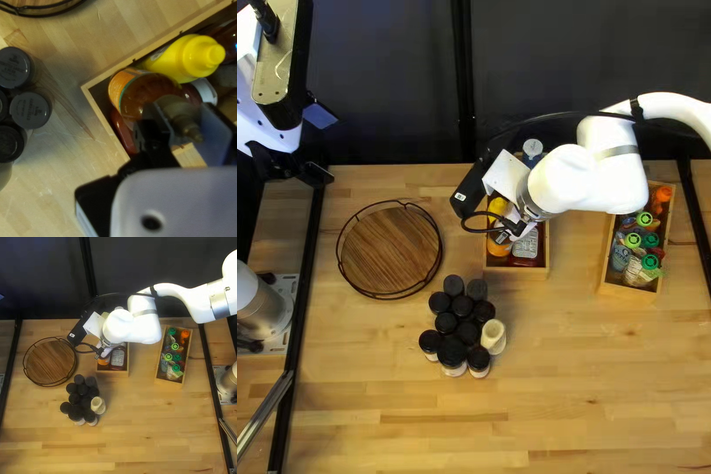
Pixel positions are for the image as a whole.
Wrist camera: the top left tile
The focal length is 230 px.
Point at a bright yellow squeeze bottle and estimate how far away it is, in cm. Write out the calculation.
Pixel: (184, 57)
Edge pixels: (171, 44), (194, 80)
Size in the image = √((194 − 171)² + (80 − 44)²) = 43 px
Physical size ≈ 4.5 cm
Depth = focal length × physical size ÷ size in the image = 230 × 4.5 ÷ 43 = 24.1 cm
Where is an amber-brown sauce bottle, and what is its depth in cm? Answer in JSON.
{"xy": [149, 90], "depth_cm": 18.5}
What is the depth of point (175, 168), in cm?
10.5
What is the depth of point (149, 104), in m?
0.17
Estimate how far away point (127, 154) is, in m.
0.32
